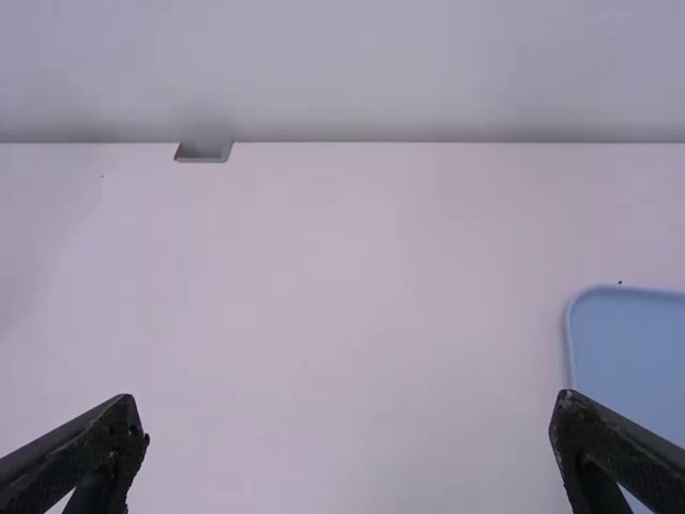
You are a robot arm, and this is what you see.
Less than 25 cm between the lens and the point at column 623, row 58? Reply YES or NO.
NO

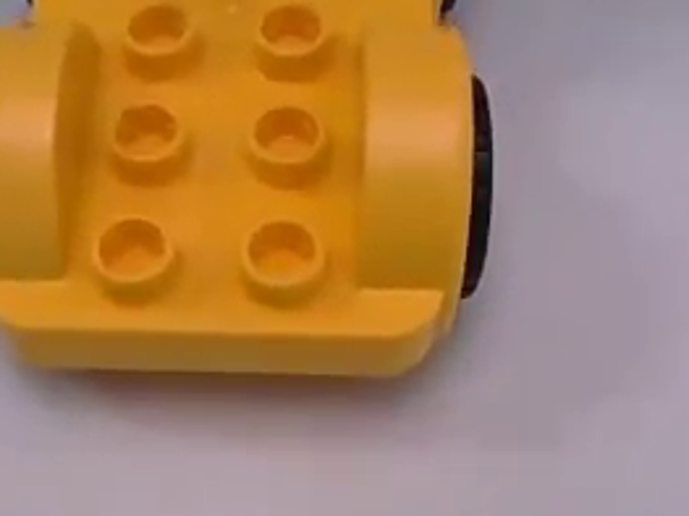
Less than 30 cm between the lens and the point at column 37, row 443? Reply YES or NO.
YES

